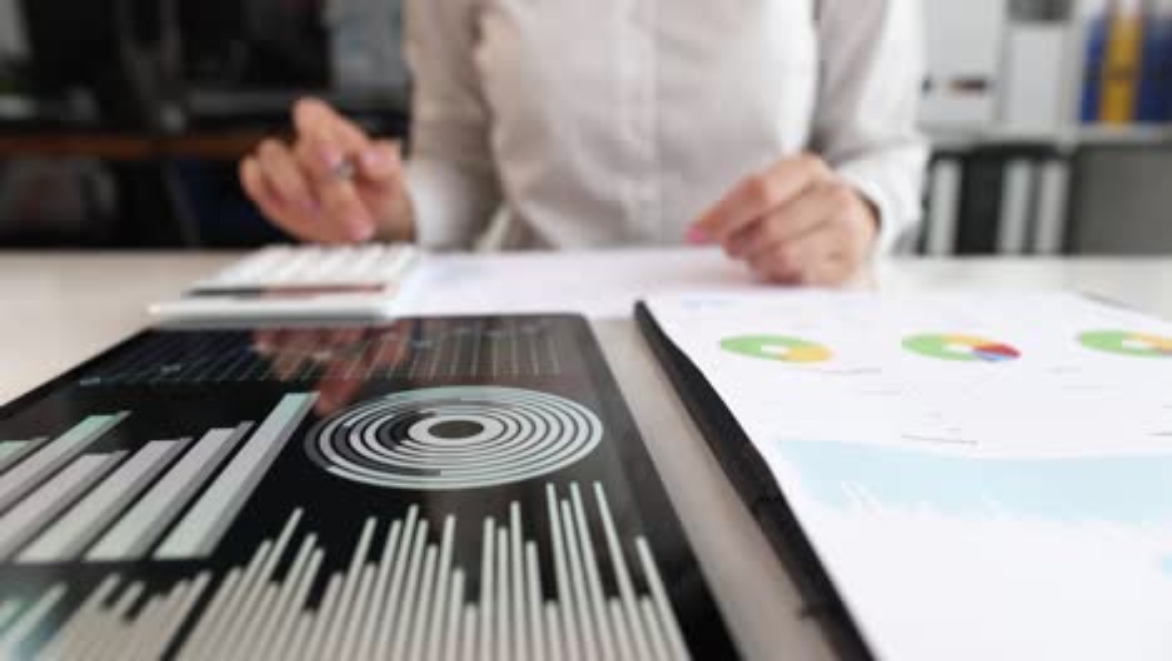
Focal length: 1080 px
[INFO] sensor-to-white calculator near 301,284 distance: 58.7 centimetres
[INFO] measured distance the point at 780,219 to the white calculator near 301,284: 27.0 centimetres
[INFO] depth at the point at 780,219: 61.6 centimetres
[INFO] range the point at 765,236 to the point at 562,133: 24.8 centimetres
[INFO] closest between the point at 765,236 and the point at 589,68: the point at 765,236
